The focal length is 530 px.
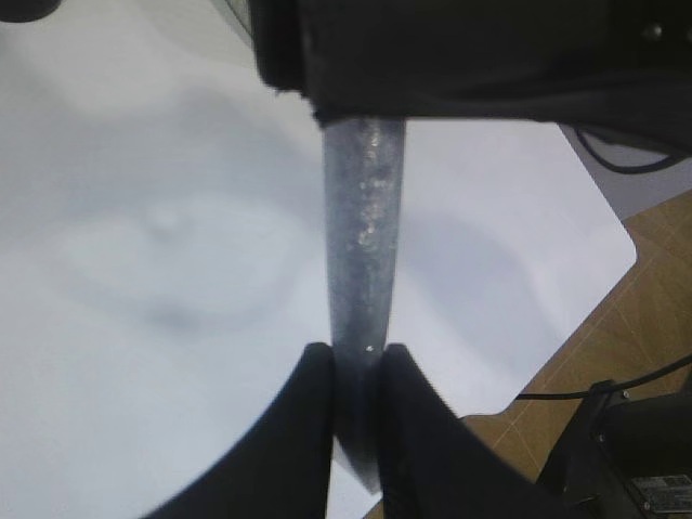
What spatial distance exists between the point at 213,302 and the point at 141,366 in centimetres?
6.3

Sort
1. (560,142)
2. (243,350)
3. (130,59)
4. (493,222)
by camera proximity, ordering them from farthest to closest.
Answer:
(560,142) > (493,222) > (130,59) > (243,350)

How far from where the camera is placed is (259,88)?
462 mm

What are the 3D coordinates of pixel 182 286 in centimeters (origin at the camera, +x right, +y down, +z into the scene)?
(-11.0, 1.8, 36.1)

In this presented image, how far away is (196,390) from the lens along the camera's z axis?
0.342 m

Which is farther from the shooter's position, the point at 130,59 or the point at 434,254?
the point at 434,254

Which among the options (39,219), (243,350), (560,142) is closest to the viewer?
(39,219)

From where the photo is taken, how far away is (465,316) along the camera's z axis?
1.615ft

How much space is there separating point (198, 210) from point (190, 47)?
0.494 ft

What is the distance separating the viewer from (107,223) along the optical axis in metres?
0.349

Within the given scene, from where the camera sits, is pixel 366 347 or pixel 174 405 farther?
pixel 174 405

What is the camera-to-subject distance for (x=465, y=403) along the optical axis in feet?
1.491

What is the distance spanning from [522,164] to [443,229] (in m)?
0.183

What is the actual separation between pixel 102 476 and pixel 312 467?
0.898 feet

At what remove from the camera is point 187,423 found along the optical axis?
333 millimetres

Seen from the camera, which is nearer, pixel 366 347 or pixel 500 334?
pixel 366 347

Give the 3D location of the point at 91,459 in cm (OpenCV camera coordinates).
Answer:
(-14.0, 11.0, 29.9)

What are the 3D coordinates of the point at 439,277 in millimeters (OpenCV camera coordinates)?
(86, 17, 493)

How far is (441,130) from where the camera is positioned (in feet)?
1.887

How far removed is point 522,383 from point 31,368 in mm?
396

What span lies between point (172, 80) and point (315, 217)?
155 mm

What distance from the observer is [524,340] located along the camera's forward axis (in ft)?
1.716

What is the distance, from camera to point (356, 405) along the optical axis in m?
0.106
